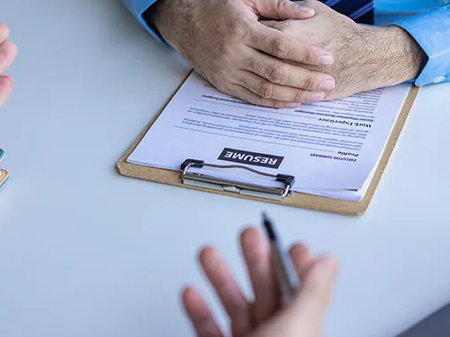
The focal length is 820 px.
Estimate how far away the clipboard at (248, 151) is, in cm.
101.3
